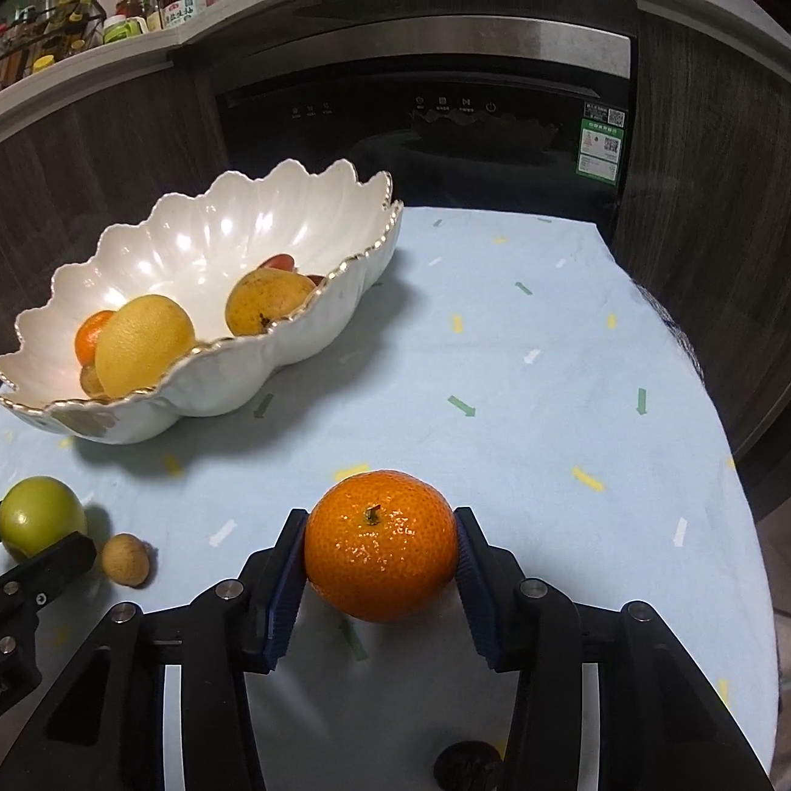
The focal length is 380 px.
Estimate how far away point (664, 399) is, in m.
0.15
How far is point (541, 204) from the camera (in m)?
0.34
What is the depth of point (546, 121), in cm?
26.0
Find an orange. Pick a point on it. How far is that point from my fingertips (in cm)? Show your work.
Where the fingertips would meet: at (383, 523), depth ≈ 12.9 cm
Orange: at (380, 544), depth ≈ 9.1 cm
Forward = object depth - fingertip depth = 9.1 - 12.9 = -3.8 cm
Right of the fingertips ≈ -0.1 cm
Down from the fingertips ≈ -0.5 cm
Distance = sqrt(forward^2 + right^2 + down^2) = sqrt((-3.8)^2 + (-0.1)^2 + (-0.5)^2) = 3.8 cm
